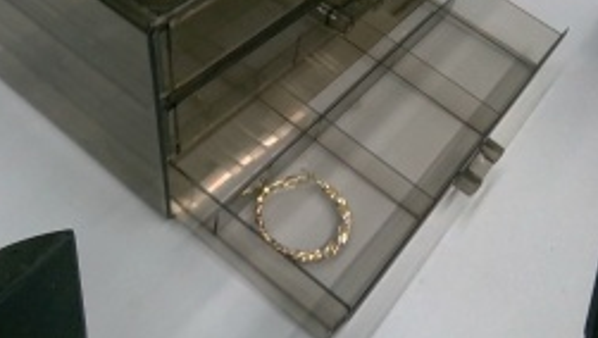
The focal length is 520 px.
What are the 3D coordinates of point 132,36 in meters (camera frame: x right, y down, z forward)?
(-0.047, -0.037, 0.149)

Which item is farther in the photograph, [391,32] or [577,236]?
[391,32]

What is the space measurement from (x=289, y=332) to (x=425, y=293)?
0.065m

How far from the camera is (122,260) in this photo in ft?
0.699

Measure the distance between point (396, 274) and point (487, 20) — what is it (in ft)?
0.602

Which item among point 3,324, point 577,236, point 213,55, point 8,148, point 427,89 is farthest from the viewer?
point 427,89

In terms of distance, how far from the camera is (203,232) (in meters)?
0.226

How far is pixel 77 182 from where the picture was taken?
0.755ft

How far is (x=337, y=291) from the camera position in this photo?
223mm

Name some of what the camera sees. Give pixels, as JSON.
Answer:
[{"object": "twisted gold bracelet", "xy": [303, 215]}]

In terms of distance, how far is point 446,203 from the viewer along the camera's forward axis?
0.850 ft

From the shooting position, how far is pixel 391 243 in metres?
0.240

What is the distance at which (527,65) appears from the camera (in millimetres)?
328

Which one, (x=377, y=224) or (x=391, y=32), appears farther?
(x=391, y=32)

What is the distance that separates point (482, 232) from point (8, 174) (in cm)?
22.2

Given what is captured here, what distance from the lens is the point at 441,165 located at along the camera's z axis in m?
0.271

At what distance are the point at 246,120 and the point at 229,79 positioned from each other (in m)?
0.067

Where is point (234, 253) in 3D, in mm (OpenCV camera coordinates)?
(-28, 37, 222)
